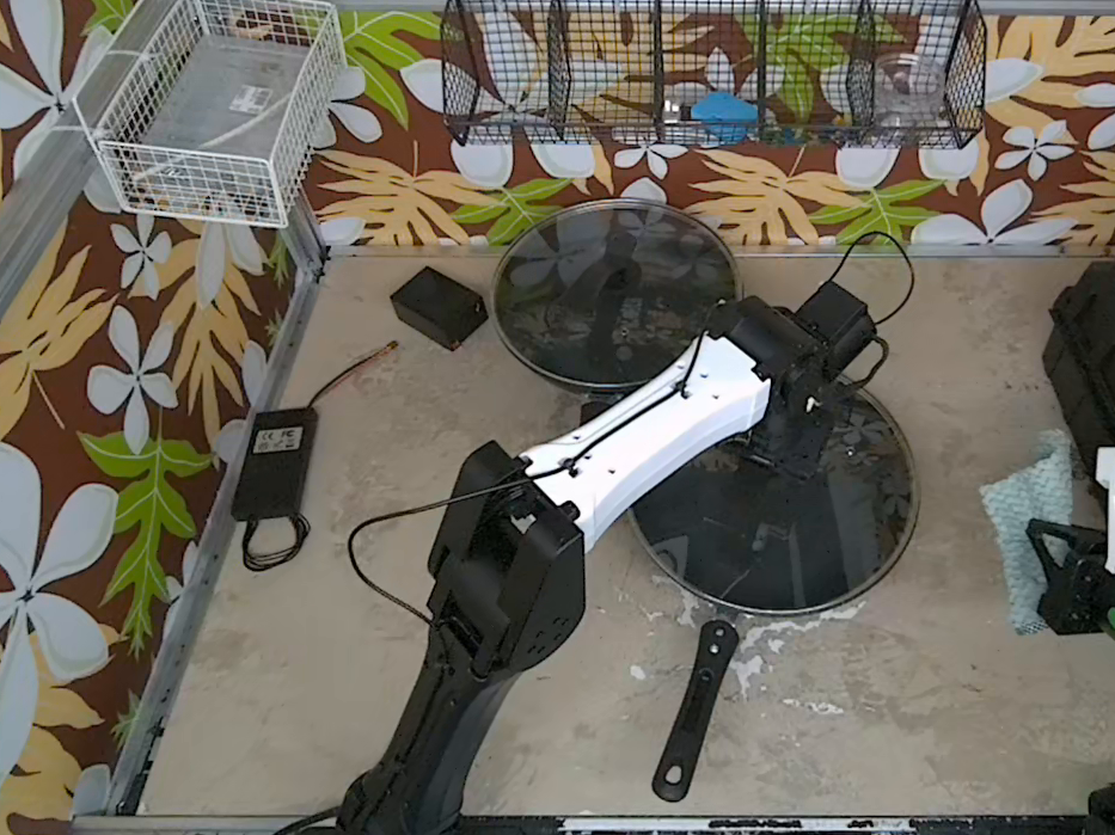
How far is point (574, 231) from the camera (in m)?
1.192
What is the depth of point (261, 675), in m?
0.871
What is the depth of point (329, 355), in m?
1.127
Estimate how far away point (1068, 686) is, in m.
0.865
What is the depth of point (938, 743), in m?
0.829
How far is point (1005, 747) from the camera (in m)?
0.828
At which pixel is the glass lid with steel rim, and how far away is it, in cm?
(759, 535), 94.2 cm
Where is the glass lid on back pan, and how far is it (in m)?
(593, 293), 0.954 m
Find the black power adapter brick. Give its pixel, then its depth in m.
(274, 473), 0.989 m
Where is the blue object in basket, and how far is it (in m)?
(728, 116), 0.959 m
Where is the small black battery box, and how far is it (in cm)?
(446, 312), 110.9 cm
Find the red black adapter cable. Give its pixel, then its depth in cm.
(304, 541), 95.5 cm
